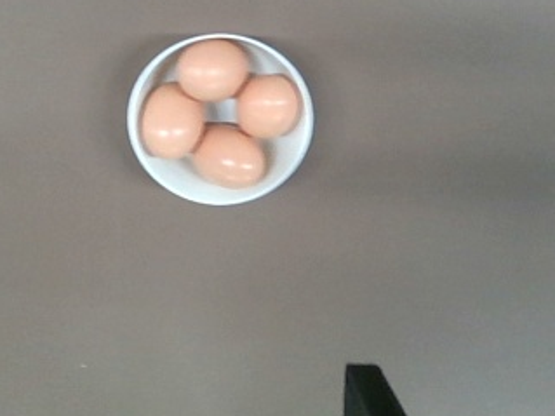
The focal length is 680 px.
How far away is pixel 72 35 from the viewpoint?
447 millimetres

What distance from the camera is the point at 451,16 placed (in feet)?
1.53

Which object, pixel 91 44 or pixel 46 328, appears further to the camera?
pixel 46 328

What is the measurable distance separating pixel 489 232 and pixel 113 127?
30.1cm

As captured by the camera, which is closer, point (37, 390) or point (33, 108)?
point (33, 108)

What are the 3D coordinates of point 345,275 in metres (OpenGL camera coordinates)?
(0.053, -0.053, -0.558)

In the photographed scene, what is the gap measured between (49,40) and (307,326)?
12.16 inches

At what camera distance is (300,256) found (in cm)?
54.6

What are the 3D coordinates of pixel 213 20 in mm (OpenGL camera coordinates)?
(-44, 129, -451)

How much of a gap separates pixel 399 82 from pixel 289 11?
9.5 cm

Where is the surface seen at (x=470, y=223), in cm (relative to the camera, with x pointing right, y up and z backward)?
(14.7, -1.1, -54.5)

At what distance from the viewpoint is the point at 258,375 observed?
59.8 centimetres

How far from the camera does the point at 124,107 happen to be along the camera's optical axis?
0.47m

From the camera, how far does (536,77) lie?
493mm

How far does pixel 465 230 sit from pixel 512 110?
0.10 m

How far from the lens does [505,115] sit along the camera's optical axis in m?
0.51

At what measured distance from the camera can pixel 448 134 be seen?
19.99 inches

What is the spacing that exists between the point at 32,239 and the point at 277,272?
19.6 cm

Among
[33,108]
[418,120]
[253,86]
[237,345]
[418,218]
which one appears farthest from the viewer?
[237,345]

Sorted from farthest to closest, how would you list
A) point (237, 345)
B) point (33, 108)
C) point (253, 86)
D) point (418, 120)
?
point (237, 345) → point (418, 120) → point (33, 108) → point (253, 86)

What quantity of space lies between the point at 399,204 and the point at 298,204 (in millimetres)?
77

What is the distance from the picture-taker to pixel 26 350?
567 mm

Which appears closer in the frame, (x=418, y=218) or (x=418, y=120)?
(x=418, y=120)
